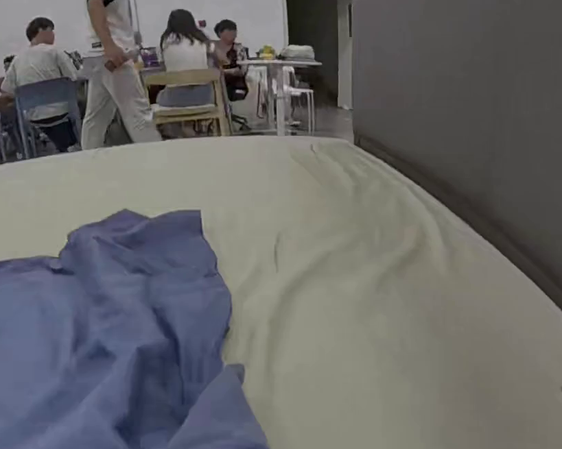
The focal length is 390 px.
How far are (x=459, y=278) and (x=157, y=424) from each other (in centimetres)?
46.7

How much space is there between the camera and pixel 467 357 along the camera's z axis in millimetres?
384

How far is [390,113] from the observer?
3.479ft

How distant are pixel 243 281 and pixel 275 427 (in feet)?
0.715

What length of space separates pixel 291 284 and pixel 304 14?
6781mm

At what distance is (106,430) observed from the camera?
0.588ft

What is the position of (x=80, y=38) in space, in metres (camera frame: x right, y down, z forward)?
(-2.627, -2.931, 4.971)

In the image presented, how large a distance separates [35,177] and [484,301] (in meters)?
1.083

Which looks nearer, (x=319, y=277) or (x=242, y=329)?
(x=242, y=329)

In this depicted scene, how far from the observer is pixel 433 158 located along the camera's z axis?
87.1 cm

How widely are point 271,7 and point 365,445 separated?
20.571 feet

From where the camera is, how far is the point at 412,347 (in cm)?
39.1

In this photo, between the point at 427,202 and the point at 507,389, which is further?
the point at 427,202

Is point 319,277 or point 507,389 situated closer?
point 507,389

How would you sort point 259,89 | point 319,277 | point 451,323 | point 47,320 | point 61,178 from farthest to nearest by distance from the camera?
point 259,89
point 61,178
point 319,277
point 451,323
point 47,320

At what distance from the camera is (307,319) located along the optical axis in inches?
16.43

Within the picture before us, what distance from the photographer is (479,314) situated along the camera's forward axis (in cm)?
46.1

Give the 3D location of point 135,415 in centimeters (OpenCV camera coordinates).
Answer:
(-9.0, 12.0, 21.5)

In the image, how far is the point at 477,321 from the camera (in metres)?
0.448

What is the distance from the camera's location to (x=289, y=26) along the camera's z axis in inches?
242.45

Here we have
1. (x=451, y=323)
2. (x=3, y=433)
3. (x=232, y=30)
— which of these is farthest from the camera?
(x=232, y=30)

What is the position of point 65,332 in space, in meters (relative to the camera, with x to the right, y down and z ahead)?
(-0.202, 0.096, 0.319)

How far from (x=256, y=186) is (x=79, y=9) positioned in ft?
18.815
